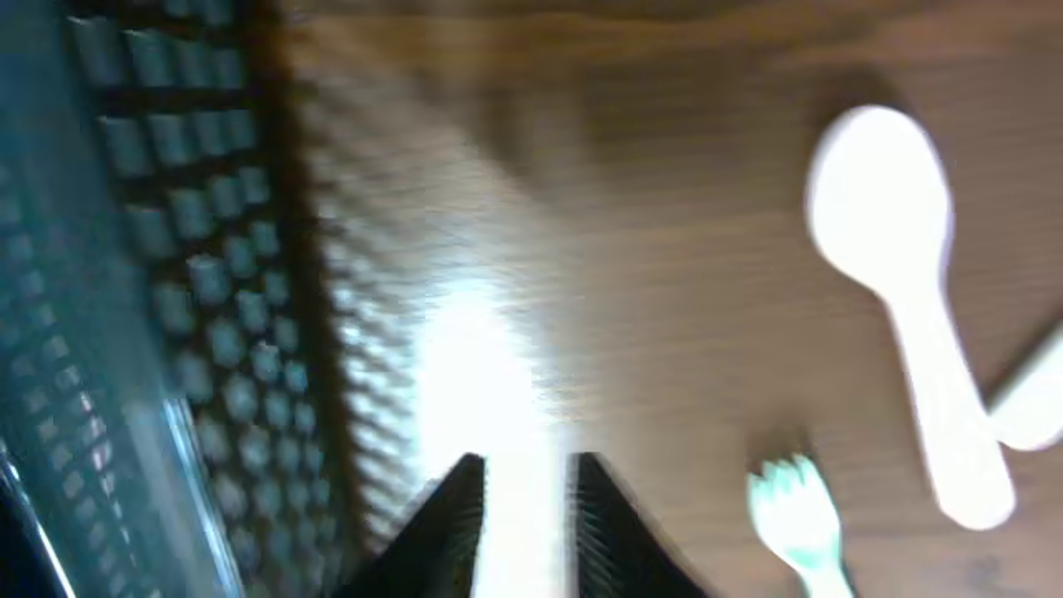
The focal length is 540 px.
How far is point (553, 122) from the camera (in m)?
0.14
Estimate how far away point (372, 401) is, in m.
0.17
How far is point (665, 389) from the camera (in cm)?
17.3
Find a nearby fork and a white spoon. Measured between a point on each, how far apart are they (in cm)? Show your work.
Nearby fork: pixel (798, 515), depth ~ 18.7 cm
White spoon: pixel (906, 284), depth ~ 15.8 cm
Gap across the image ~ 8.2 cm
Depth gap = 18.7 - 15.8 = 2.9 cm
Straight-line distance = sqrt(gap across the image**2 + depth gap**2) = sqrt(8.2**2 + 2.9**2) = 8.7 cm
